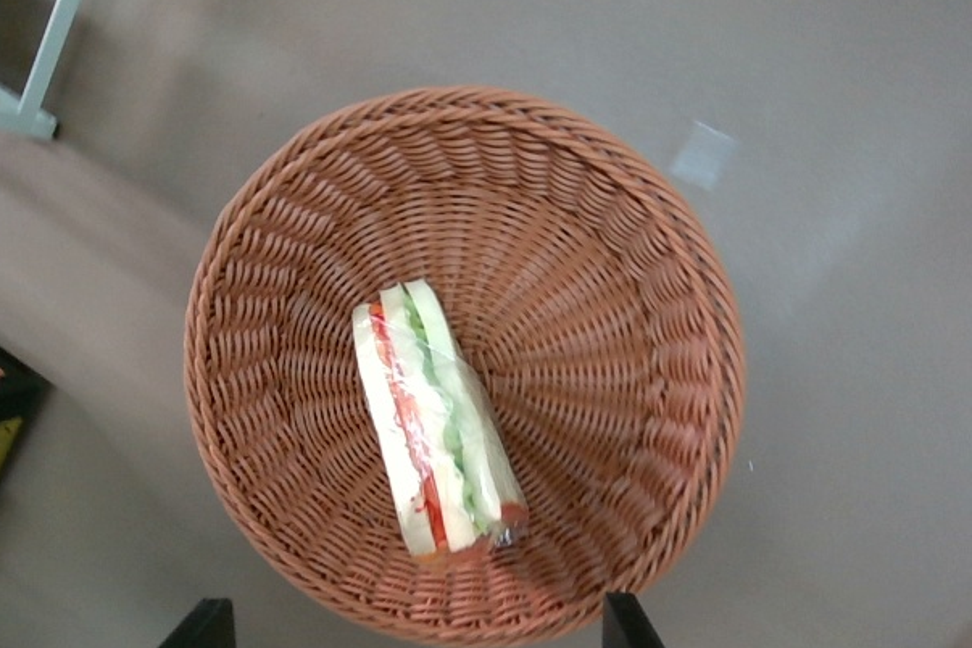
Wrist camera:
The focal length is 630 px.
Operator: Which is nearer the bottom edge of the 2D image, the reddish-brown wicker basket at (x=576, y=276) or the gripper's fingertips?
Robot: the gripper's fingertips
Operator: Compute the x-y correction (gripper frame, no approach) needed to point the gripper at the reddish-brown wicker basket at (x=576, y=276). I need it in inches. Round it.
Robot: 3 in right, then 3 in up
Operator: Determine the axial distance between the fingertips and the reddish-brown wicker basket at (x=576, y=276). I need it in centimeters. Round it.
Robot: 20 cm
